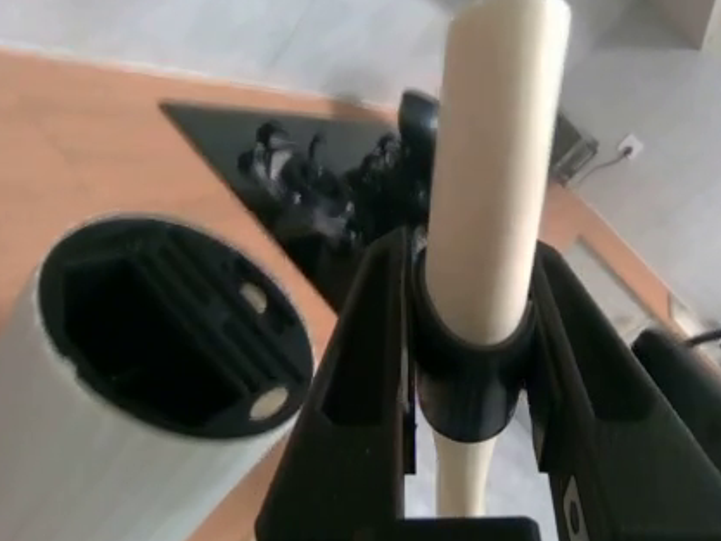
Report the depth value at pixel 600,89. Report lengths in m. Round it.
1.94
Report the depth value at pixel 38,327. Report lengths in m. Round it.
0.22
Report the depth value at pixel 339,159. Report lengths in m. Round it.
1.02
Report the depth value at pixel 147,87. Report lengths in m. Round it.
0.81
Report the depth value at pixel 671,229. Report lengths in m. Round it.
1.89
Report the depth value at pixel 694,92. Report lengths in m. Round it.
1.79
